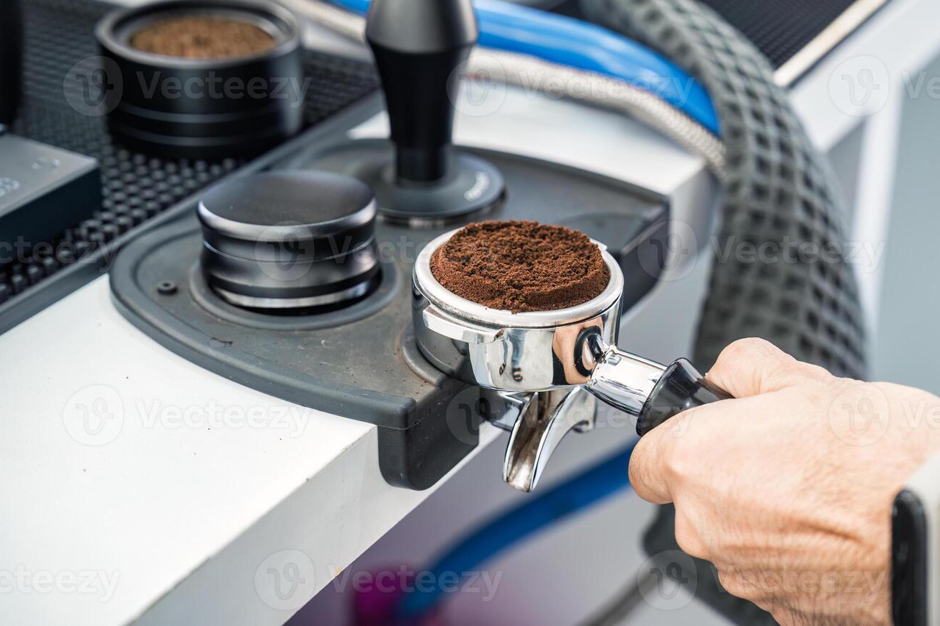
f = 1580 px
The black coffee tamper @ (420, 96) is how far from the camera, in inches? 23.1
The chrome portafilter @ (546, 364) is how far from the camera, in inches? 19.5
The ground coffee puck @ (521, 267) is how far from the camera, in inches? 19.8
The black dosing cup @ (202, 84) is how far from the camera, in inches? 24.8
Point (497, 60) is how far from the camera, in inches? 27.7
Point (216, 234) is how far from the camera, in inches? 21.0
